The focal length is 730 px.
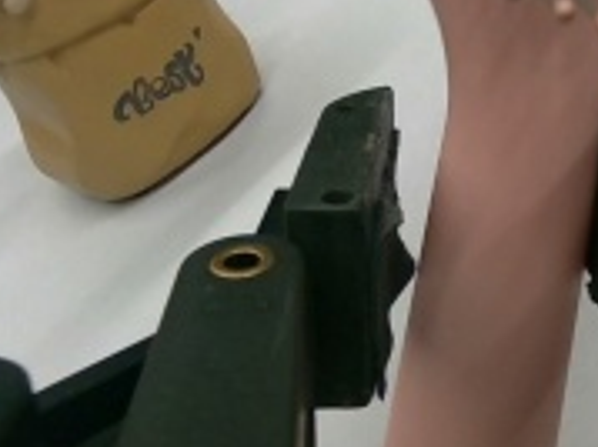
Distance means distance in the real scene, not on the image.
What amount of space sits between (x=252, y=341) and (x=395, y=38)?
0.739ft

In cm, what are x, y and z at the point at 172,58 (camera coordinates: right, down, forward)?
(-4.0, -5.3, 24.3)

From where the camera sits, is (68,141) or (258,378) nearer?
(258,378)

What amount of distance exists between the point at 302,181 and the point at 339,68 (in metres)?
0.196

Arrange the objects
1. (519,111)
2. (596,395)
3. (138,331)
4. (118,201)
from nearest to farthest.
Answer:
(519,111)
(596,395)
(138,331)
(118,201)

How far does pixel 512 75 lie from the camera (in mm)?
85

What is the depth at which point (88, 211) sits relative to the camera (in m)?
0.275

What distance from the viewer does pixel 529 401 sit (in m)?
0.093

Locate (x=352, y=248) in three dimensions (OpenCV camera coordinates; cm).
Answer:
(0.6, 0.3, 8.1)

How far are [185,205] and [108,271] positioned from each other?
3.2 centimetres

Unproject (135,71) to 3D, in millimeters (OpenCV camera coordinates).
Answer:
(-50, -48, 238)

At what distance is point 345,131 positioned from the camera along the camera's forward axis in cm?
9.9

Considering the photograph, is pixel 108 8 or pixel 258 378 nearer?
pixel 258 378

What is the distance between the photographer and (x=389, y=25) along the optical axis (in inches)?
11.06

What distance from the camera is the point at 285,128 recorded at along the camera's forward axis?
10.28 inches

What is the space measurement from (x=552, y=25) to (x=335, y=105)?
3.6 centimetres

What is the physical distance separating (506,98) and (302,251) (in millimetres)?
31

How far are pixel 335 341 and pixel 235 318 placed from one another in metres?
0.019

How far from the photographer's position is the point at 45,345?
0.234m

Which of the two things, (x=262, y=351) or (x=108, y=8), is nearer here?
(x=262, y=351)

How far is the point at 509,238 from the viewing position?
9.0cm

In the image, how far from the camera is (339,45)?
286 millimetres

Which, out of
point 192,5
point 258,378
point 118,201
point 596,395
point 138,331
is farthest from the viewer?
point 118,201
